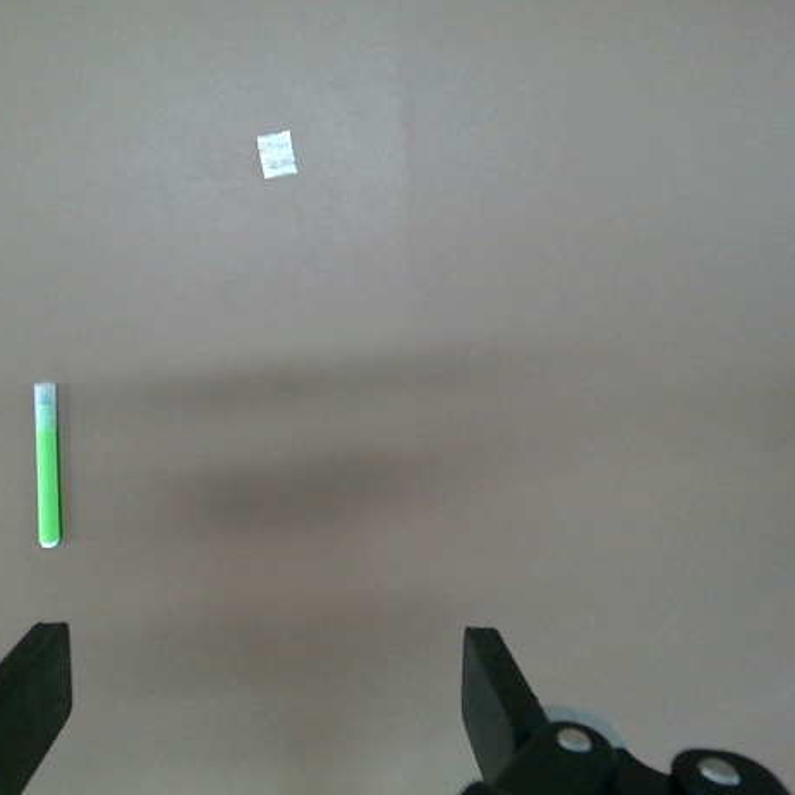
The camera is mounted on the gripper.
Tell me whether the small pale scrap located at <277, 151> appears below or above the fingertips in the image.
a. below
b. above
b
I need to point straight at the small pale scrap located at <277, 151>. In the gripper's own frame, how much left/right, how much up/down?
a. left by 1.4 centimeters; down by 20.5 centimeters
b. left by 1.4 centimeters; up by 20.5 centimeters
b
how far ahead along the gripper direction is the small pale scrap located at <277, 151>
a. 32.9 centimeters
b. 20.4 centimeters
a
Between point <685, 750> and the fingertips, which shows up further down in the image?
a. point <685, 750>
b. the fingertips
a
